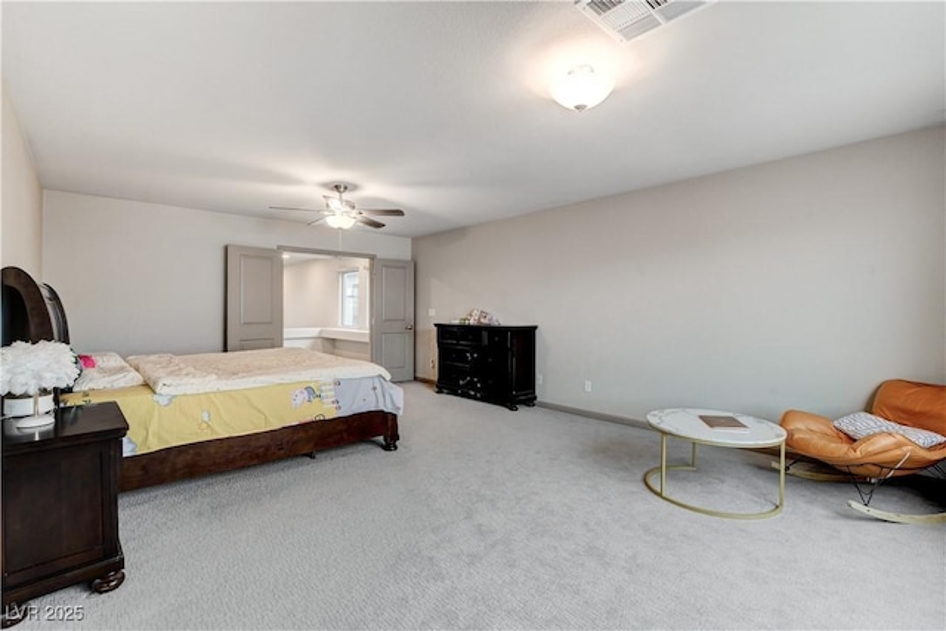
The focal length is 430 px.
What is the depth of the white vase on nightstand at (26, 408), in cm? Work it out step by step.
Opposite edges: (2, 412), (55, 407)
Real span: about 22.6 cm
Span in the image = sqrt((55 - 2)^2 + (412 - 407)^2) = 53 px
Distance = focal length * real span / span in the image = 430 * 22.6 / 53 = 183.4 cm
